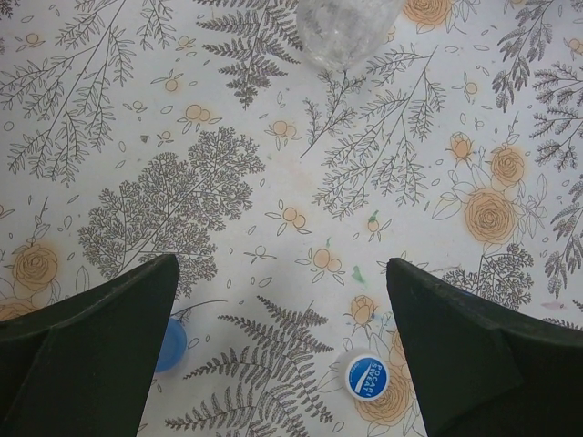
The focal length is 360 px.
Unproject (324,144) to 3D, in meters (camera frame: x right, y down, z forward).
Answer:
(0.028, -0.054, 0.250)

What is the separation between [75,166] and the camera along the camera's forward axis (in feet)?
0.759

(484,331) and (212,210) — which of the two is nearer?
(484,331)

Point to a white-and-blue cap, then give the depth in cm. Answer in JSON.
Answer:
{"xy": [367, 377], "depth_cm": 22.2}

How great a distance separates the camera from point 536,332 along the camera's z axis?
7.1cm

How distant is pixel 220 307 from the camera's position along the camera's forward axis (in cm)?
23.1

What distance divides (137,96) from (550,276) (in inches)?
12.60

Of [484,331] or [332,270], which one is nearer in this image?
[484,331]

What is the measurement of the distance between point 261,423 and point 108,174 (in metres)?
0.189

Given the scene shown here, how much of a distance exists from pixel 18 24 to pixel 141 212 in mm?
153

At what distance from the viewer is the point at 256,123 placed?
24.7cm

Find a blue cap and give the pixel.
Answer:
(169, 344)

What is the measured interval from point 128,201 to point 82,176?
0.034 m

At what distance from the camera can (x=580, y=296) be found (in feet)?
0.849

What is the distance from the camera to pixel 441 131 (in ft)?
0.856

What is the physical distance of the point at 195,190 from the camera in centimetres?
23.8

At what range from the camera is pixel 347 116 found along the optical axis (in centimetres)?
25.4

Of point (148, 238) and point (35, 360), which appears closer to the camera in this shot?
point (35, 360)

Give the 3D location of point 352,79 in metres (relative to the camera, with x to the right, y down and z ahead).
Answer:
(0.050, -0.103, 0.258)
